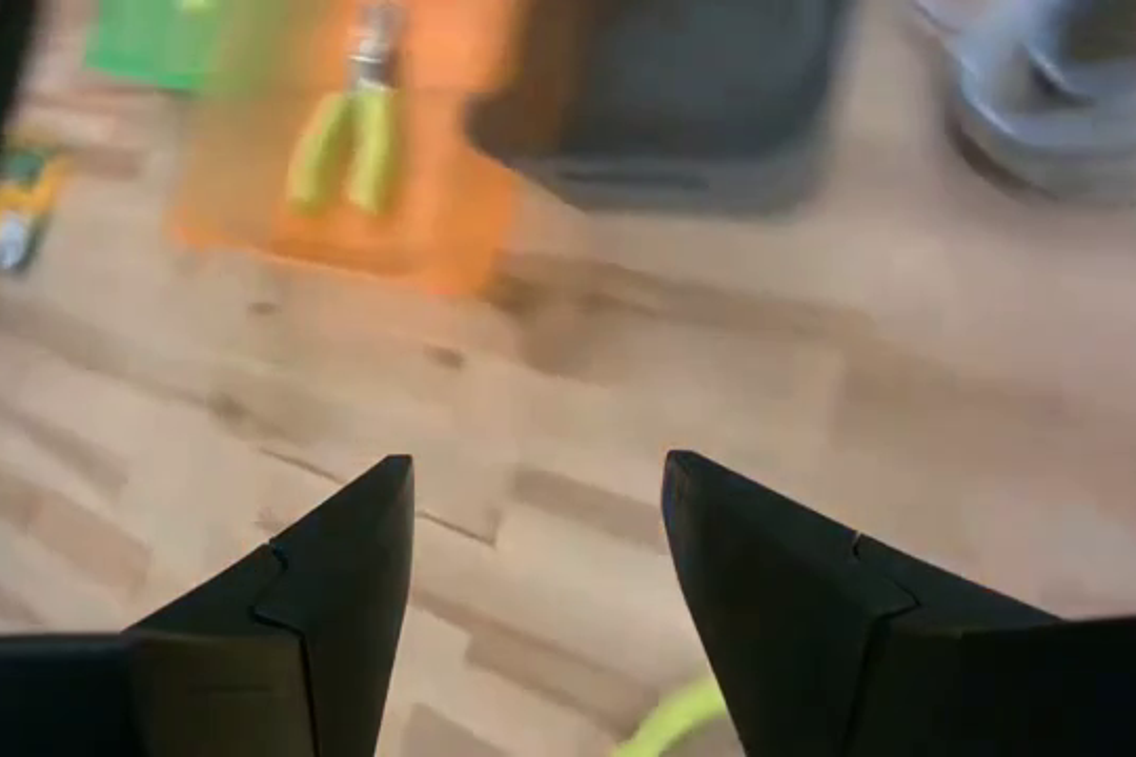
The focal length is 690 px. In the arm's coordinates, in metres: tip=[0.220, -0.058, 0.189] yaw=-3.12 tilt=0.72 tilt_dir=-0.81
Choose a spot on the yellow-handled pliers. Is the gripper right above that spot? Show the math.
Yellow-handled pliers: at (360, 108)
Spot straight below the gripper: (767, 483)
Error right in the picture ~ -0.202 m
Error up in the picture ~ 0.211 m
Picture right, in the arm's axes = (cos(yaw), sin(yaw)) = (cos(-3.12), sin(-3.12)) = (-1.000, -0.022)
Picture up, in the arm's axes = (-sin(yaw), cos(yaw)) = (0.022, -1.000)
Move = error right * picture right + error up * picture up = -0.202 * (-1.000, -0.022) + 0.211 * (0.022, -1.000) = (0.207, -0.207) m
New position = tip + move = (0.220, -0.058) + (0.207, -0.207) = (0.427, -0.265) m
Length of the move = sqrt(0.207**2 + (-0.207)**2) = 0.293 m
Lined up (within 0.02 m)? 0.293 >= 0.02, so no
